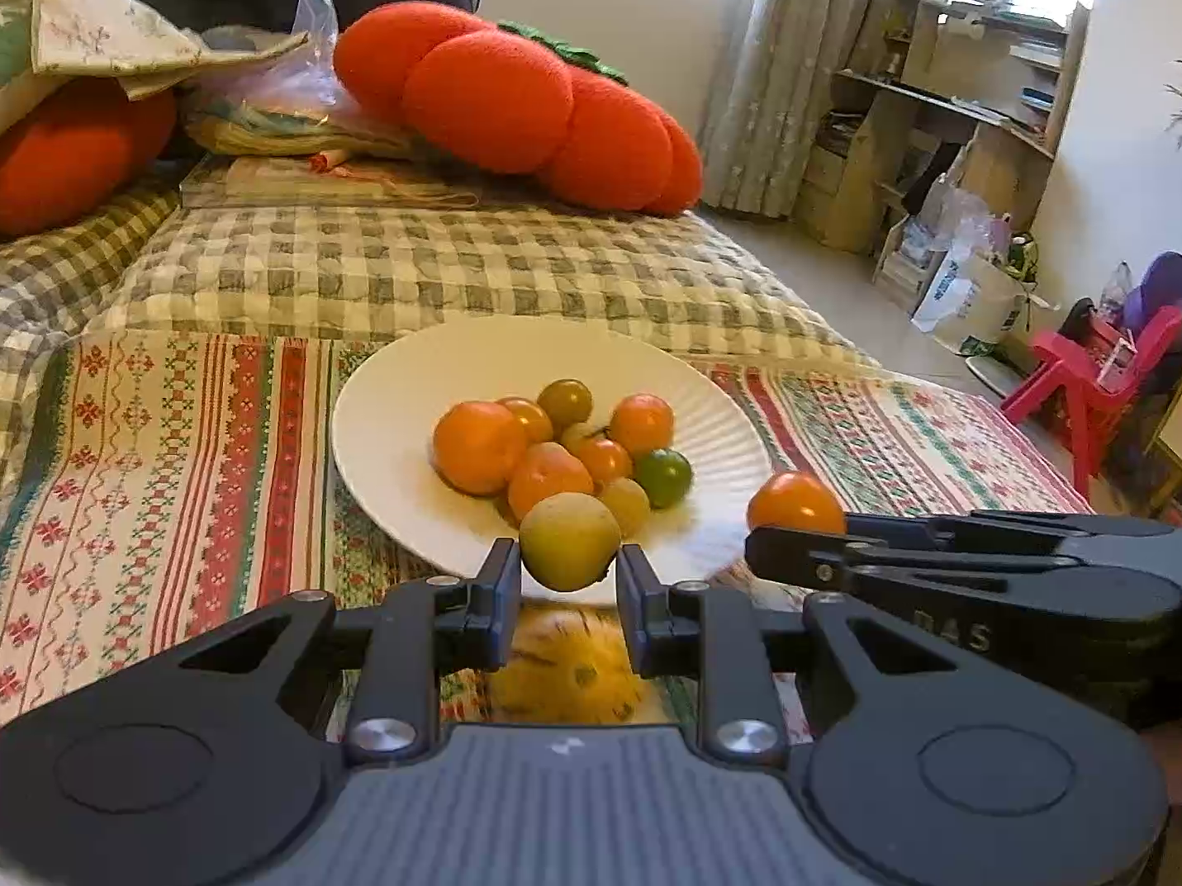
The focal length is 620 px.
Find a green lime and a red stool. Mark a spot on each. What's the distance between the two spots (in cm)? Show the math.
Green lime: at (665, 474), depth ≈ 28.1 cm
Red stool: at (1082, 376), depth ≈ 94.0 cm
Offset in the image plane ≈ 103.3 cm
Depth offset = 94.0 − 28.1 = 65.9 cm
Straight-line distance = √(offset in the image plane² + depth offset²) = √(103.3² + 65.9²) = 122.5 cm
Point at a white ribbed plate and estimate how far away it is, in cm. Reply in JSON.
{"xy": [394, 399], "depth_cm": 30.2}
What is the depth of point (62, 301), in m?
0.30
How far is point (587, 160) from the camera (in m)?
0.45
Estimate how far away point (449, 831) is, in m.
0.05
